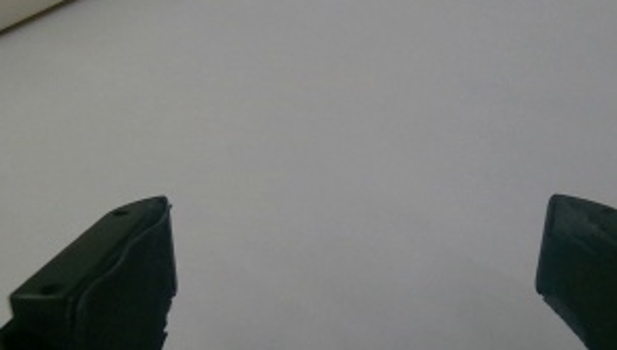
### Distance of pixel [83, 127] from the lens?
approximately 24.4 centimetres

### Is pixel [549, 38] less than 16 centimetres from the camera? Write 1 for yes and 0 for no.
0

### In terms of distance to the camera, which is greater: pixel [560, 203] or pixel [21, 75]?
pixel [21, 75]

